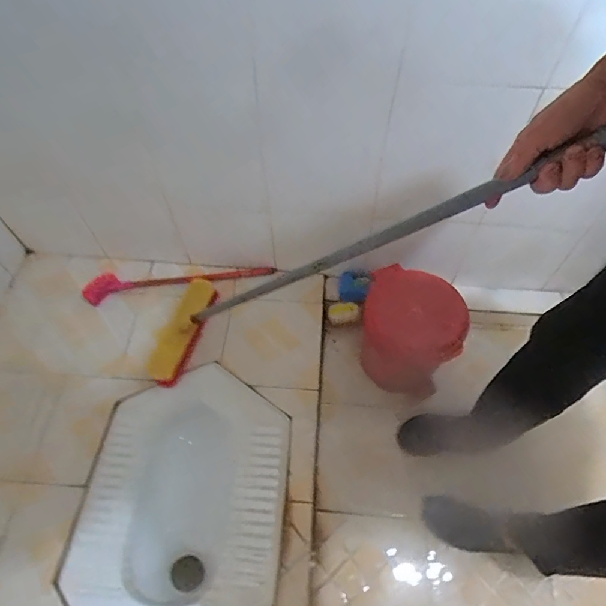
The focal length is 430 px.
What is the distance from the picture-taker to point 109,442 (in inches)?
39.93

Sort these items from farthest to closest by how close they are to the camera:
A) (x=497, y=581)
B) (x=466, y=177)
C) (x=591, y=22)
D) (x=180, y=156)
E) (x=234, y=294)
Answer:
(x=234, y=294) > (x=466, y=177) > (x=497, y=581) > (x=180, y=156) > (x=591, y=22)

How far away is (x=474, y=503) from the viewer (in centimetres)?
99.0

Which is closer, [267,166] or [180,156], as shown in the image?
[180,156]

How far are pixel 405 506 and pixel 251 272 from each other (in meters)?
0.732

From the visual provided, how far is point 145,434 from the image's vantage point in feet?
3.348

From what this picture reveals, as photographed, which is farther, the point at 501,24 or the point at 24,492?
the point at 24,492

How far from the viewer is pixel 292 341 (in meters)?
1.111

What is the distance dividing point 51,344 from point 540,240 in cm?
123.9

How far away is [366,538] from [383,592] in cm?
10.7

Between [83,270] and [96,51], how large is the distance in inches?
40.77

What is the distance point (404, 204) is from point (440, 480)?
685 millimetres

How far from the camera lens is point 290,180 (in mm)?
972

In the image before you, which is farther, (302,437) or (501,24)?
(302,437)

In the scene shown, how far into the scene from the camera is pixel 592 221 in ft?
3.011

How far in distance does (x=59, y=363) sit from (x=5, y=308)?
308 millimetres

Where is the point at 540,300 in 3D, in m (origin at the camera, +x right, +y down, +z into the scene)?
(0.650, -0.006, 1.164)

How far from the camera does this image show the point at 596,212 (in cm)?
89.4

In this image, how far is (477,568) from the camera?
3.010 feet

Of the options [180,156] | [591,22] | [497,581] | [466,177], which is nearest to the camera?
[591,22]

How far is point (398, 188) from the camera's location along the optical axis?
1039mm

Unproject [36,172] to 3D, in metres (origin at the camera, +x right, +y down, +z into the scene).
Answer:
(-0.613, -0.300, 0.980)

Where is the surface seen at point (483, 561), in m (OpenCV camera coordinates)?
(0.388, 0.555, 0.916)
